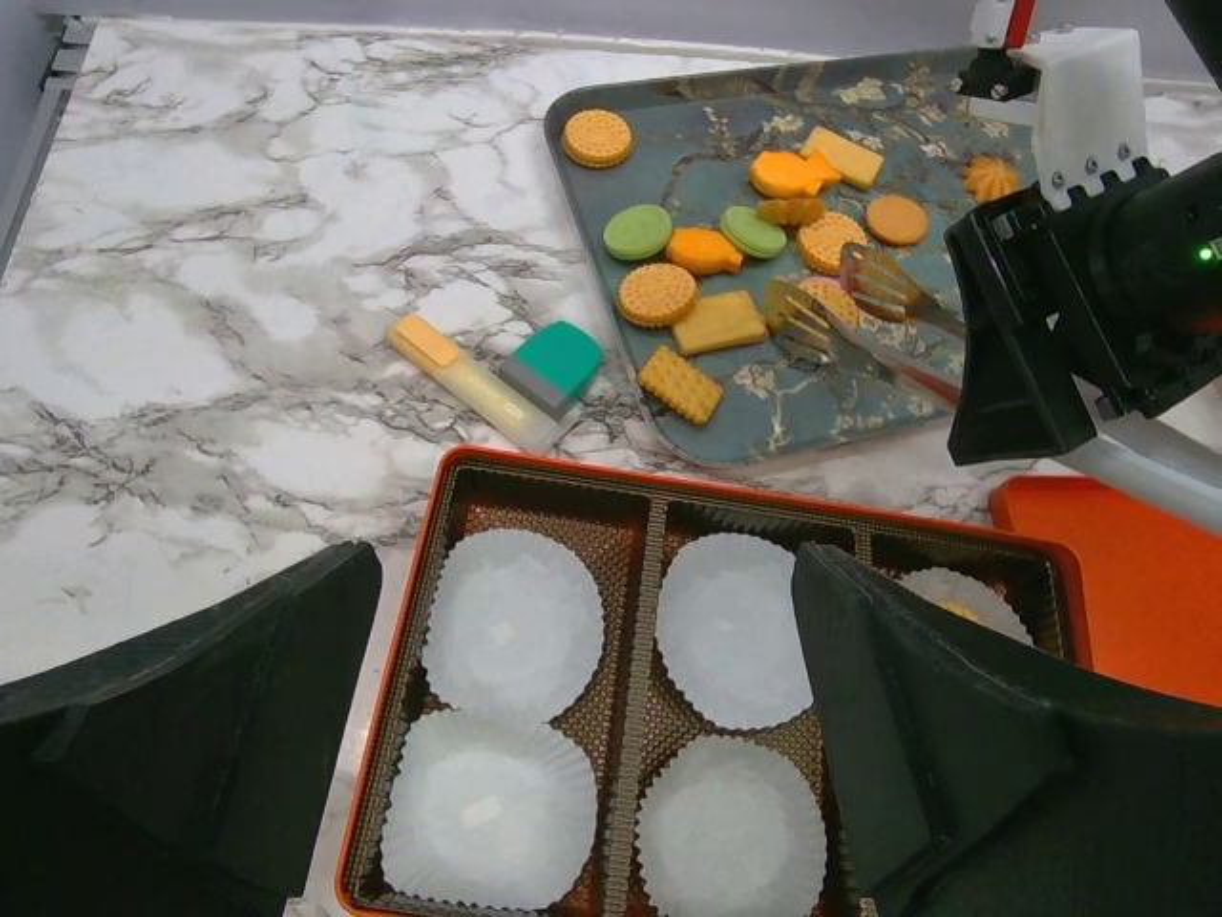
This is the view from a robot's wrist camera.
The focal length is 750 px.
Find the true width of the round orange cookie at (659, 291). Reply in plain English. Measured across, the round orange cookie at (659, 291) comes to 4.6 centimetres.
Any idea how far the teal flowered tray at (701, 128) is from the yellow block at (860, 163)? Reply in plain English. The distance from the teal flowered tray at (701, 128) to the yellow block at (860, 163) is 11.6 centimetres.
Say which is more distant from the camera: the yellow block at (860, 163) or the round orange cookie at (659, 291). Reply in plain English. In this photo, of the yellow block at (860, 163) and the round orange cookie at (659, 291), the more distant one is the yellow block.
